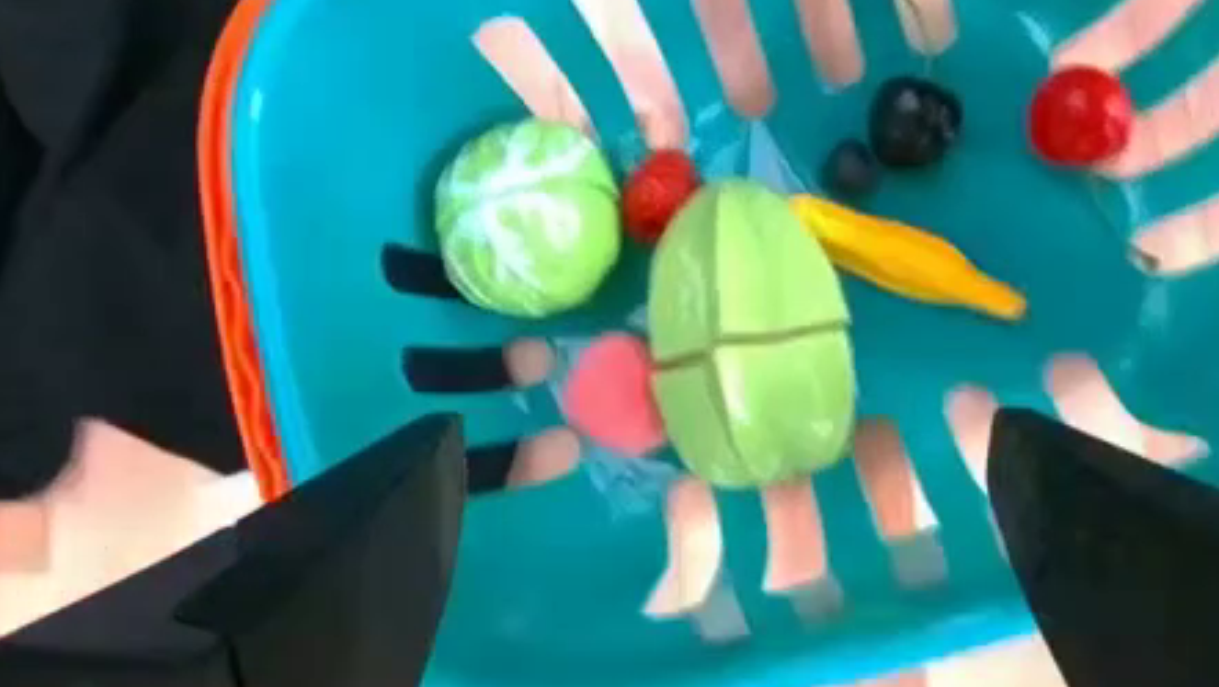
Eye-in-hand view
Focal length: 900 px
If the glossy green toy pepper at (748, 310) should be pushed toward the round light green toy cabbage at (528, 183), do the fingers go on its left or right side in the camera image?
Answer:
Right
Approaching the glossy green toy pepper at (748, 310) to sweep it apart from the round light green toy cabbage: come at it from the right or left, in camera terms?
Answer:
Left
